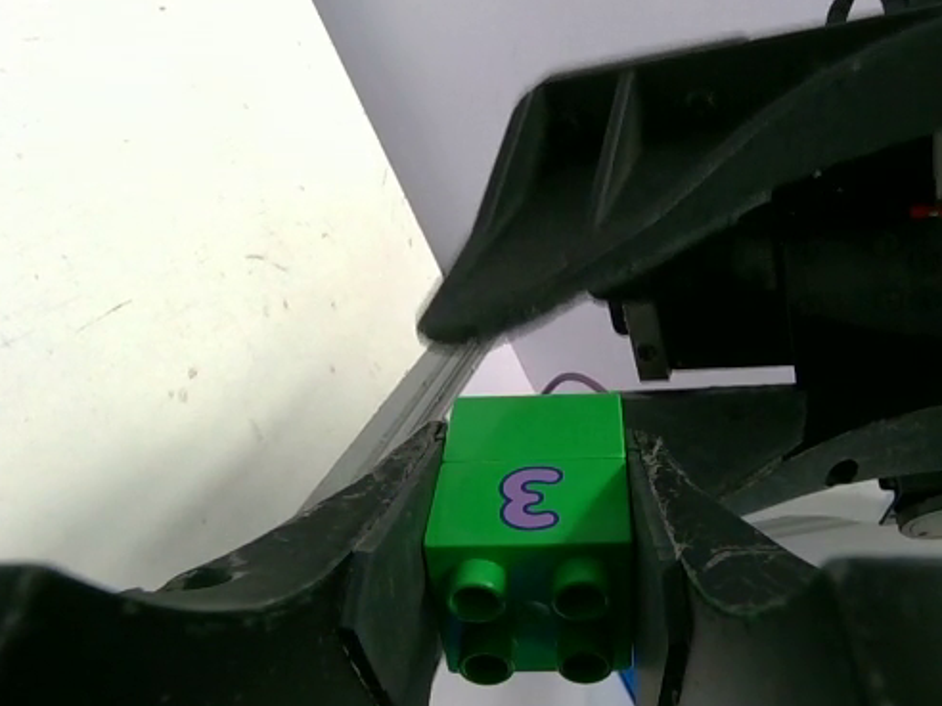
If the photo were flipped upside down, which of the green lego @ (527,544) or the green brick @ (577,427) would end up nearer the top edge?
the green lego
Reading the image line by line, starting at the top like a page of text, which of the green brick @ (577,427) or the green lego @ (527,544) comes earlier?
the green brick
